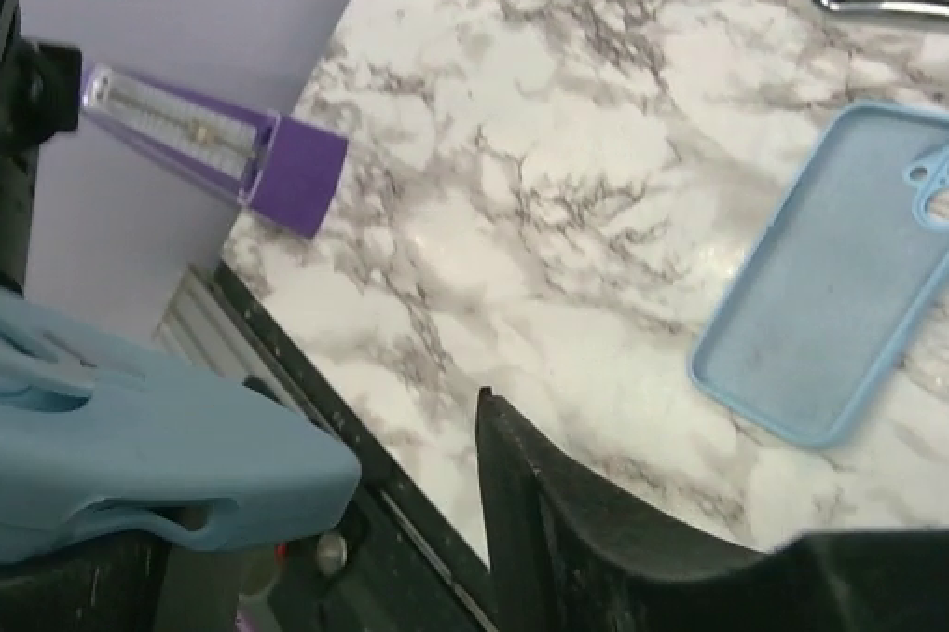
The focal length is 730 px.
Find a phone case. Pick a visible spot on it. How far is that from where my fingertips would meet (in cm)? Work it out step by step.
Where the fingertips would meet: at (368, 416), depth ≈ 14.9 cm
Phone case: at (823, 310), depth ≈ 32.4 cm
Ahead = object depth - fingertip depth = 32.4 - 14.9 = 17.5 cm
Right of the fingertips ≈ 19.6 cm
Down from the fingertips ≈ -2.4 cm
Straight-line distance = sqrt(ahead^2 + right^2 + down^2) = sqrt(17.5^2 + 19.6^2 + (-2.4)^2) = 26.4 cm
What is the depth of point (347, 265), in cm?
57.9
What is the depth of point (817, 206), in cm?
33.6
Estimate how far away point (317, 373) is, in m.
0.57
